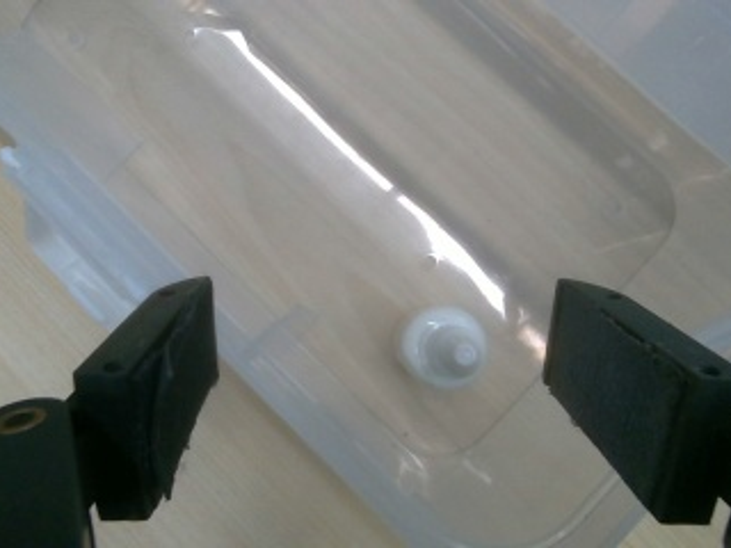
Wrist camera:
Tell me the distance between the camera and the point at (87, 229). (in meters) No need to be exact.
Somewhere near 0.14 m.
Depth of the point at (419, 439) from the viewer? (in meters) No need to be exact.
About 0.23 m from the camera.
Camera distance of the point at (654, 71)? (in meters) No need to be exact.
I'd estimate 0.25 m.
